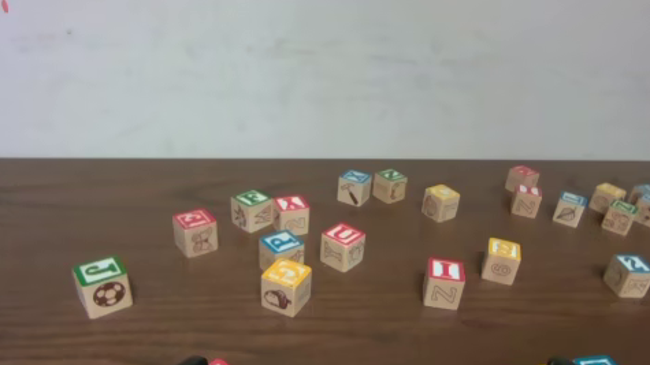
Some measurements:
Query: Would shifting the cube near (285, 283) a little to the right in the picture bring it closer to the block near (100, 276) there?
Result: no
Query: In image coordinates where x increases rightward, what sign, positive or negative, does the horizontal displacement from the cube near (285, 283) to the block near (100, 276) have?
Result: negative
